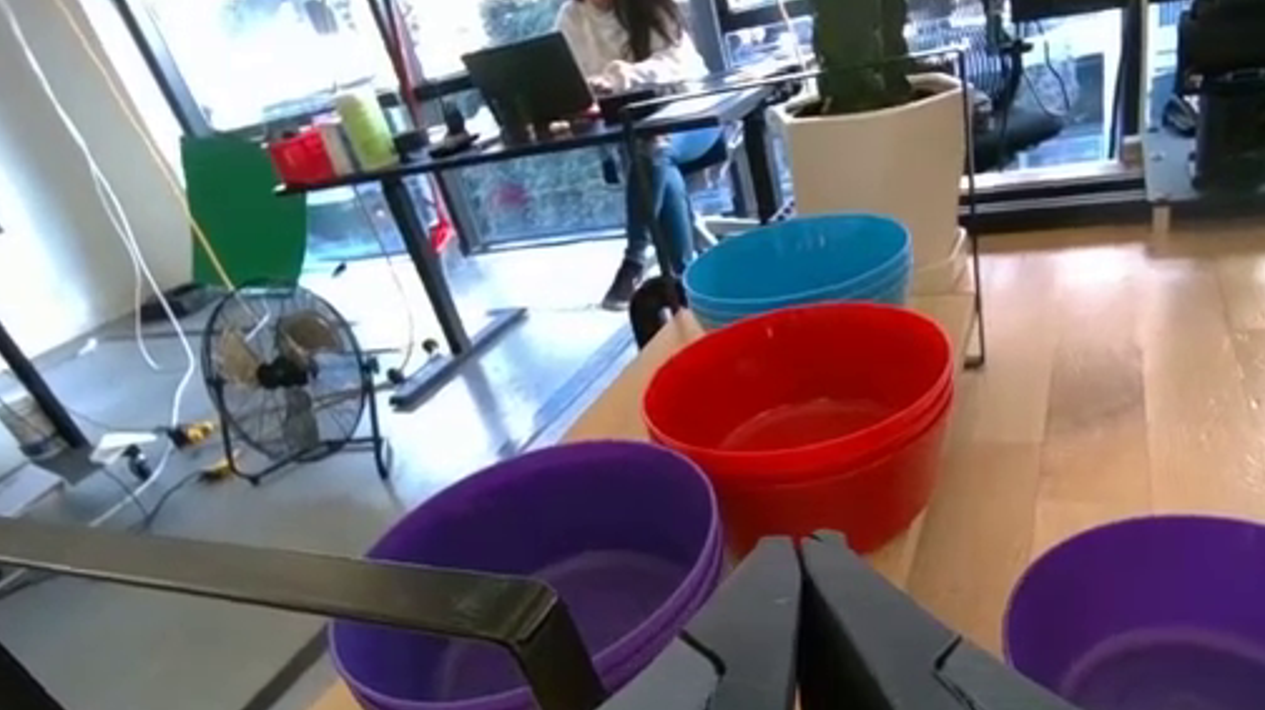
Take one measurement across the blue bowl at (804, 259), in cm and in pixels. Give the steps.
True size ≈ 12.1 cm
Opposite edges: (687, 280), (910, 244)
Size in pixels = sqrt((910 - 687)^2 + (280 - 244)^2) = 226 px
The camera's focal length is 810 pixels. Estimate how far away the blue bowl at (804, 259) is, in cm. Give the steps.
Distance = focal length * true size / size in pixels = 810 * 12.1 / 226 = 43.4 cm
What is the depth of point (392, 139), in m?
2.49
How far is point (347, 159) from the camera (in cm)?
241.7
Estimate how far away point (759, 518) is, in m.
0.29
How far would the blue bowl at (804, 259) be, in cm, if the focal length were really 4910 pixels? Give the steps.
Distance = focal length * true size / size in pixels = 4910 * 12.1 / 226 = 262.9 cm
